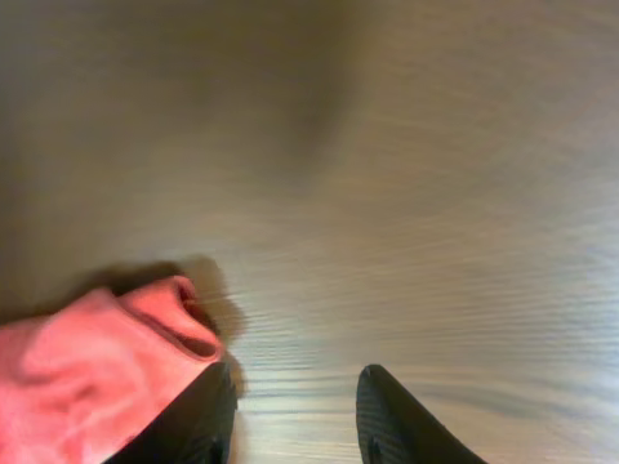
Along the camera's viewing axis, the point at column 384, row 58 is 11.7 centimetres out.
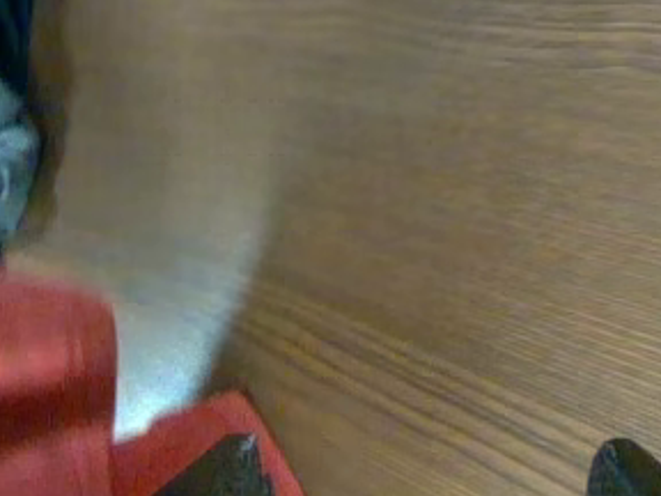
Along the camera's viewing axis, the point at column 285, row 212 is 39.5 centimetres out.
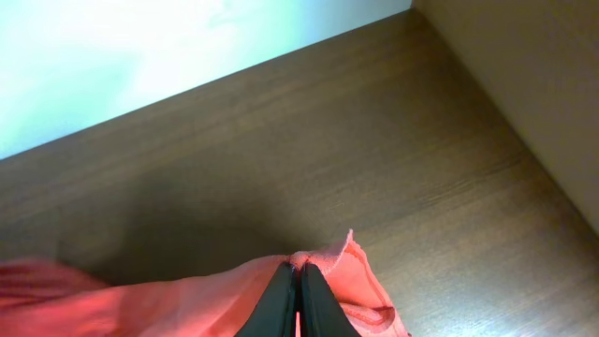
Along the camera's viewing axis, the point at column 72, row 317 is 47.4 centimetres out.
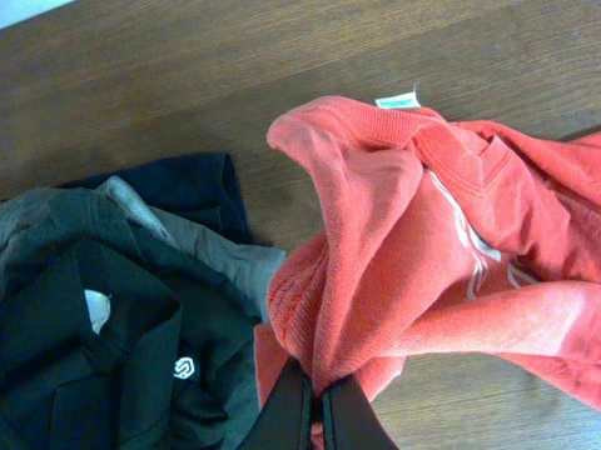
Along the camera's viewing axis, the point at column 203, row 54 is 41.0 centimetres out.
